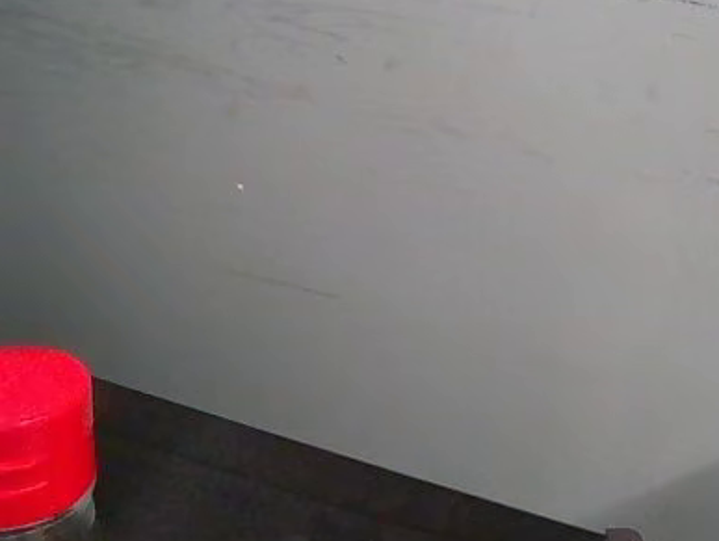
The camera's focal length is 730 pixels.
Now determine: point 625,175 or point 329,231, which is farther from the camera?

Point 329,231, by depth.

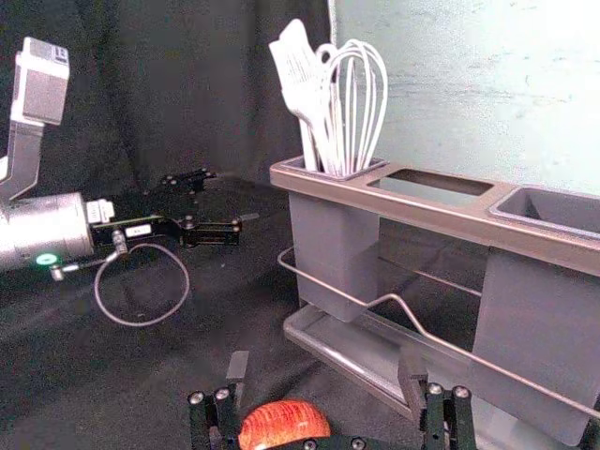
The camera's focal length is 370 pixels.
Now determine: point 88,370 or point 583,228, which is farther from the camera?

Point 88,370, by depth.

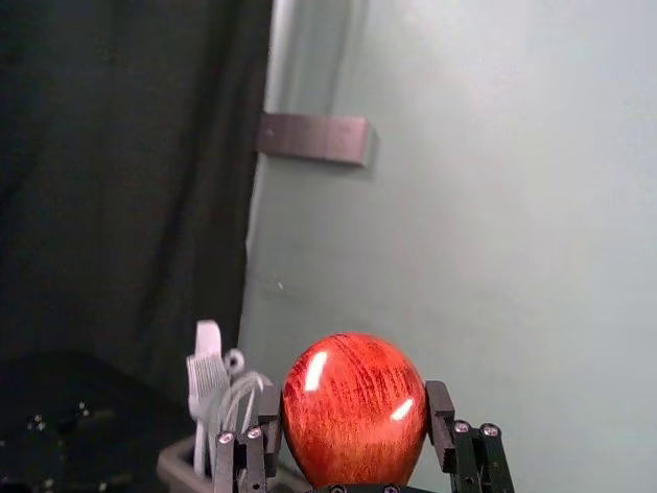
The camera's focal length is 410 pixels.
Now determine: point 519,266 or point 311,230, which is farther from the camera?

Point 311,230, by depth.

